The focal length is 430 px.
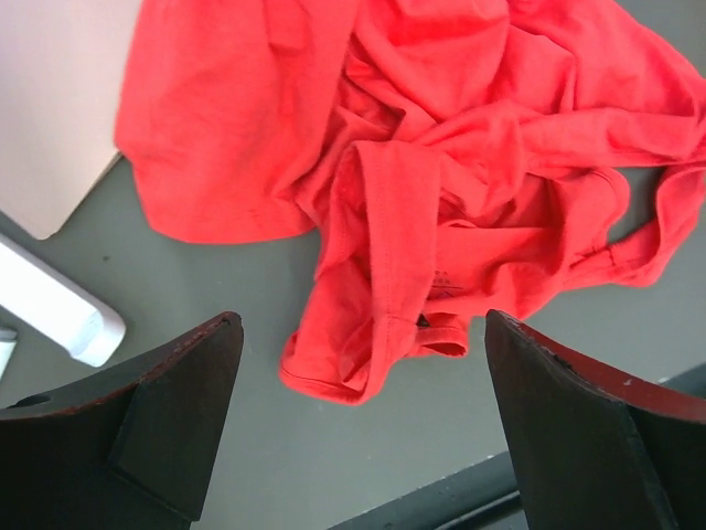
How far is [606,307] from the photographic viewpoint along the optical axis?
0.31 m

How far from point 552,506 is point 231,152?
0.22 metres

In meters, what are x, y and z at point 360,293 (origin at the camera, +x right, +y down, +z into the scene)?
(0.001, 0.016, 0.258)

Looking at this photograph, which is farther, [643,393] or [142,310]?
[142,310]

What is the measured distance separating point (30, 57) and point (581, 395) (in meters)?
0.34

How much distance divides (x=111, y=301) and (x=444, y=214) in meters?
0.22

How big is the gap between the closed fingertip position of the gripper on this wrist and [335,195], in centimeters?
11.6

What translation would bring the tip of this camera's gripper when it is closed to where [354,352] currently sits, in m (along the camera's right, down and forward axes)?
(-0.003, 0.032, 0.103)

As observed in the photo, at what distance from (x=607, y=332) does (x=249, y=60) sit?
296mm

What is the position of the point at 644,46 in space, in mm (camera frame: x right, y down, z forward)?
(199, -152, 297)

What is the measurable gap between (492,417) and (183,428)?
0.25 meters

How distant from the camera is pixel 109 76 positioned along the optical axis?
26.5cm

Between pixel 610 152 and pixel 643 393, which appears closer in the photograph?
pixel 643 393

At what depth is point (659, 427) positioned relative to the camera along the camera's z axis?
0.198 feet

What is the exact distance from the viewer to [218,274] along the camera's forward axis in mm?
285

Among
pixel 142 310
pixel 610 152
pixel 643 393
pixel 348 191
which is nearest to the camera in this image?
pixel 643 393

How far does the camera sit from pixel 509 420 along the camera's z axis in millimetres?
124

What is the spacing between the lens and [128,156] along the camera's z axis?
0.26m

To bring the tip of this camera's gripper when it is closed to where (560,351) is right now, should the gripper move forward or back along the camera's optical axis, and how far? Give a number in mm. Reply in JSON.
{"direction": "back", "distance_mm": 46}

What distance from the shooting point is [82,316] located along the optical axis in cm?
25.3

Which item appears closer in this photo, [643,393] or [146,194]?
[643,393]

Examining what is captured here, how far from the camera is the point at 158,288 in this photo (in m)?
0.28

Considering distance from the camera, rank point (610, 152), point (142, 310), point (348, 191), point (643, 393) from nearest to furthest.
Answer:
point (643, 393)
point (348, 191)
point (142, 310)
point (610, 152)

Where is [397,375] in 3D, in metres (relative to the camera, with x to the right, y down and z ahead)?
(0.027, 0.075, 0.294)

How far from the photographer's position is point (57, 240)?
27.5 cm

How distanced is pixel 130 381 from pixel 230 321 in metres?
0.05

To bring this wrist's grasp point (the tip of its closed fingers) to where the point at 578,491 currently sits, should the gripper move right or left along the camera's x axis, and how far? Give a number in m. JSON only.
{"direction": "right", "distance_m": 0.042}
